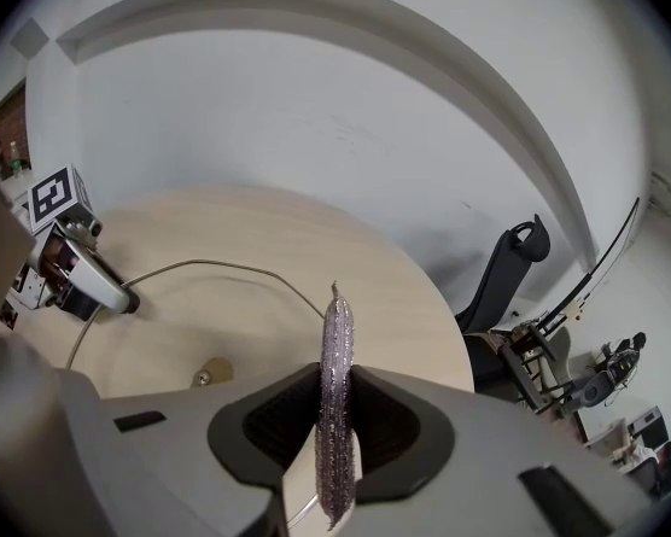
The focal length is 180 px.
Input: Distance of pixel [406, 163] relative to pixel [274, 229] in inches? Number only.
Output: 23.4
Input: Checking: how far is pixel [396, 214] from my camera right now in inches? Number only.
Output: 31.6
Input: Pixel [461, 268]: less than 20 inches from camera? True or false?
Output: false
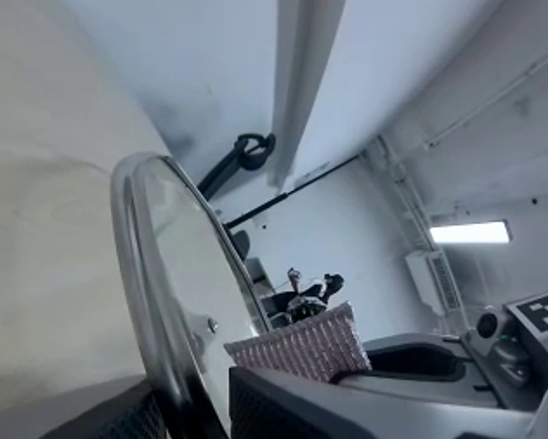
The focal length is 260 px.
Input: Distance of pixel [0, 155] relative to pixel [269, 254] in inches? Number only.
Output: 157.8
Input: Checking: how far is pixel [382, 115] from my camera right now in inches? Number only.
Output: 104.3
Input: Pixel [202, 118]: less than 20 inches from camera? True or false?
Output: false
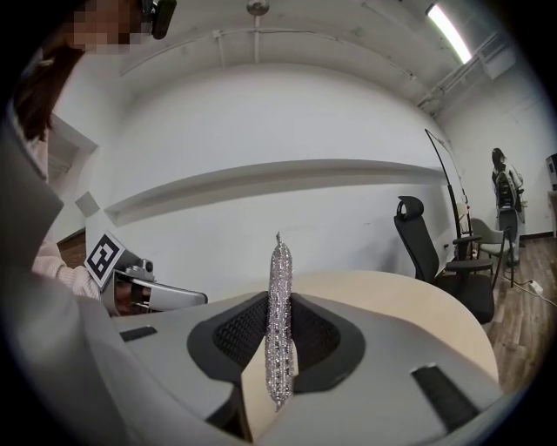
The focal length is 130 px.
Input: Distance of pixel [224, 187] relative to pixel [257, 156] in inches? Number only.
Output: 12.4
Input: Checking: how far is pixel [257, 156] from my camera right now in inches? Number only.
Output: 31.1
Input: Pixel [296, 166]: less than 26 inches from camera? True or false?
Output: false
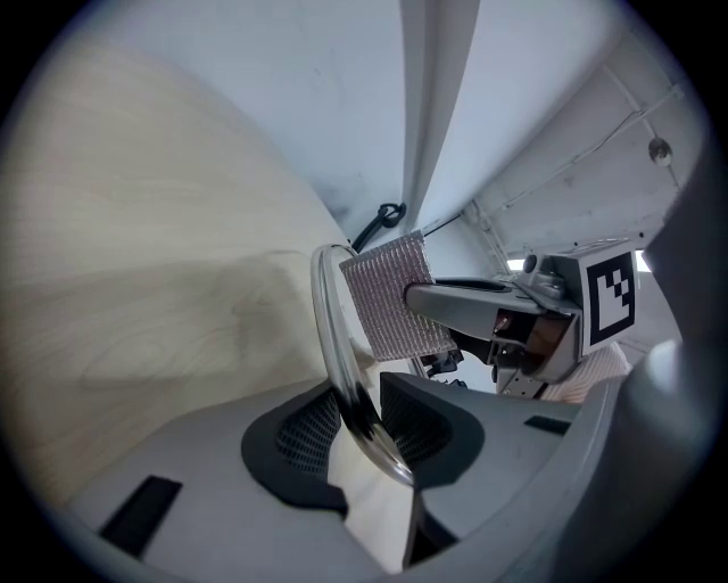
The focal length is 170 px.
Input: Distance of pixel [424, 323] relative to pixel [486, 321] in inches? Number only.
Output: 2.3
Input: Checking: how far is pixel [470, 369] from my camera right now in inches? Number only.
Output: 135.8
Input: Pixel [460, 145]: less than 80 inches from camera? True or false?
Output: true
